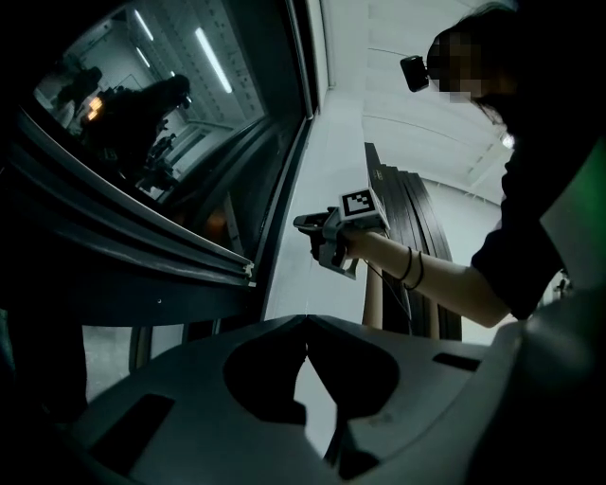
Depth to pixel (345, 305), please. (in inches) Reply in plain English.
The camera depth at pixel (345, 305) is 12.9 inches.
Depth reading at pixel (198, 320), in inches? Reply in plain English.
The picture puts pixel (198, 320) at a depth of 7.2 inches.
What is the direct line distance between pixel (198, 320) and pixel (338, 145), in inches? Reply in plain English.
Pixel (338, 145) lies at a distance from pixel (198, 320) of about 28.2 inches.
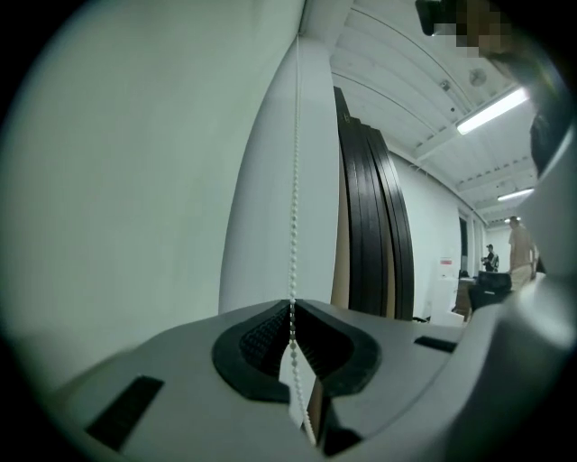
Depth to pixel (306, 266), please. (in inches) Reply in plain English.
The camera depth at pixel (306, 266) is 9.8 inches.
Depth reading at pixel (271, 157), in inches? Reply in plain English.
The picture puts pixel (271, 157) at a depth of 10.4 inches.
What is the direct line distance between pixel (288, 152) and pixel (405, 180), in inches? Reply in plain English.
Pixel (405, 180) lies at a distance from pixel (288, 152) of about 97.4 inches.
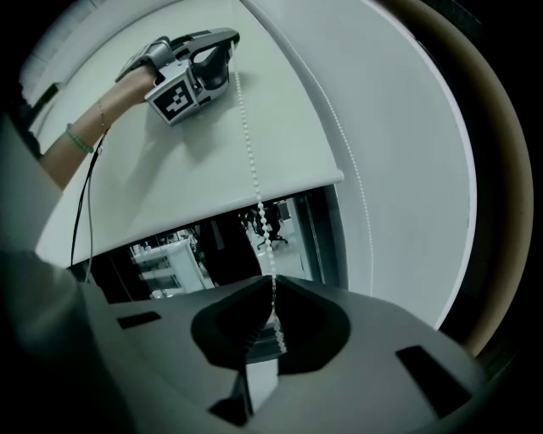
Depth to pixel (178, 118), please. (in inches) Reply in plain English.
The camera depth at pixel (178, 118) is 5.0 inches.
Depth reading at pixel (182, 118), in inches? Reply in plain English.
The picture puts pixel (182, 118) at a depth of 5.5 inches.
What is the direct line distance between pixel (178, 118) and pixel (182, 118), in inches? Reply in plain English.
Pixel (182, 118) lies at a distance from pixel (178, 118) of about 0.7 inches.
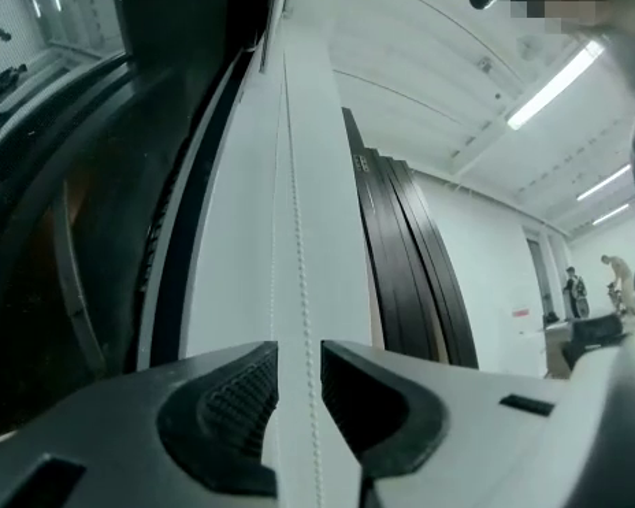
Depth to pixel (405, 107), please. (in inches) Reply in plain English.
The camera depth at pixel (405, 107) is 60.0 inches.
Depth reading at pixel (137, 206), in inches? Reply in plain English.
The picture puts pixel (137, 206) at a depth of 5.8 inches.
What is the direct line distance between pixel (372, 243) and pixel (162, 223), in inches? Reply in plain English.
Pixel (162, 223) lies at a distance from pixel (372, 243) of about 14.5 inches.
